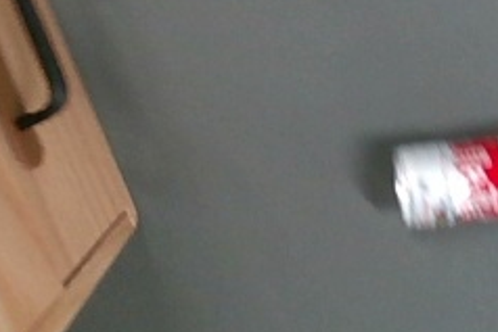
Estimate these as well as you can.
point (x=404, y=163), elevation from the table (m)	0.021
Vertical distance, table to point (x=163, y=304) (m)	0.000
